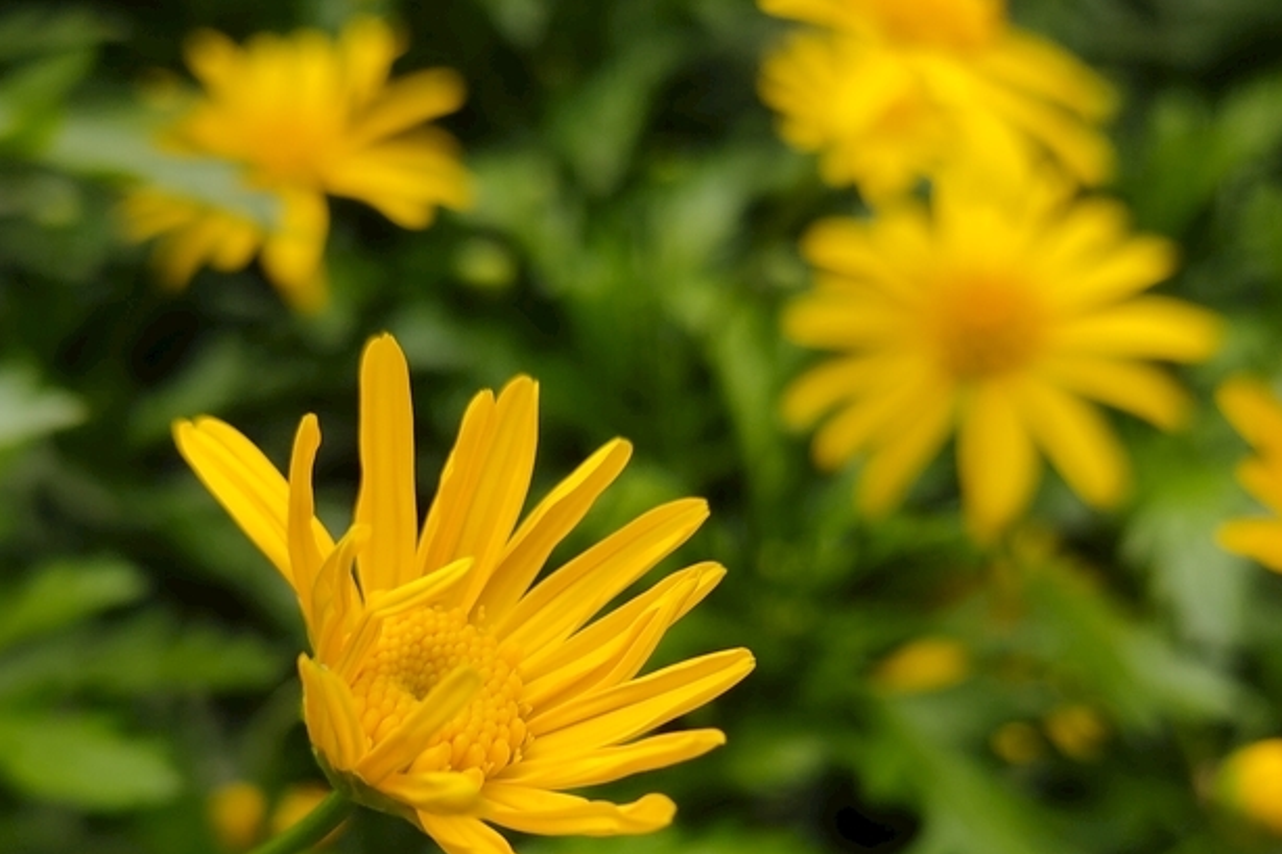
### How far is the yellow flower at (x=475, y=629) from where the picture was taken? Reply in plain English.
The distance between the lens and the yellow flower at (x=475, y=629) is 16.0 centimeters.

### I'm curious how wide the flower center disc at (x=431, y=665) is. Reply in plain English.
The flower center disc at (x=431, y=665) is approximately 1.3 centimeters in width.

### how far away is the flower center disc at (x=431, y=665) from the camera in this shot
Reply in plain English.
The flower center disc at (x=431, y=665) lies at roughly 15.7 centimeters from the camera.

